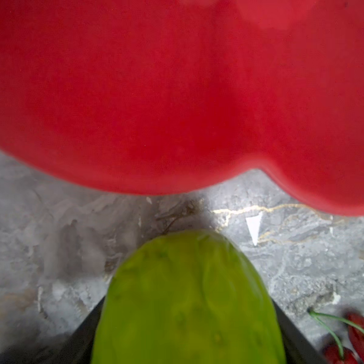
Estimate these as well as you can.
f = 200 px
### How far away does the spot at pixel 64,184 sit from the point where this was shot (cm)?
9.3 centimetres

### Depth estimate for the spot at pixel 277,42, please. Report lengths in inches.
3.4 inches

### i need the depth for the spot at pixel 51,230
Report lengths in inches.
3.8 inches

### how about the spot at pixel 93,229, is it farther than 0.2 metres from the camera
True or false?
false

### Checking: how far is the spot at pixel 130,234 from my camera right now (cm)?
10.5 centimetres

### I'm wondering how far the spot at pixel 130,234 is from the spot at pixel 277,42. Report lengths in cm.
10.5 centimetres

